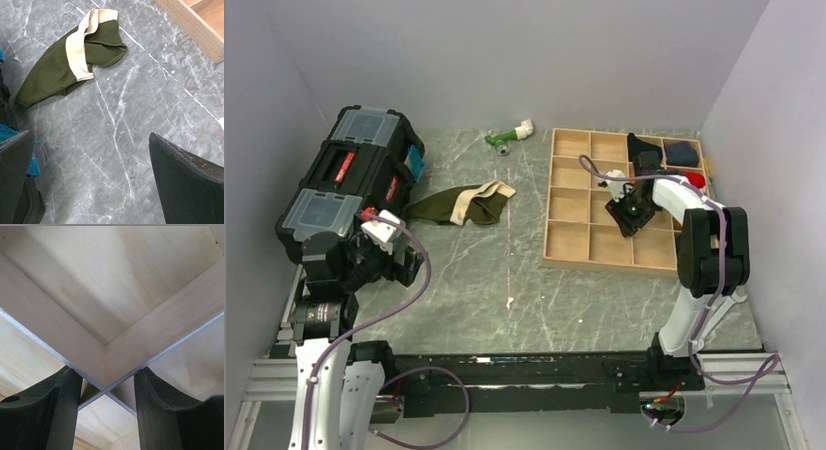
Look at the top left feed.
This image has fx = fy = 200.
remaining fingertip advance to the underwear located at (70,65) (cm) ... 24.0
required lateral move for the underwear located at (70,65) ... left
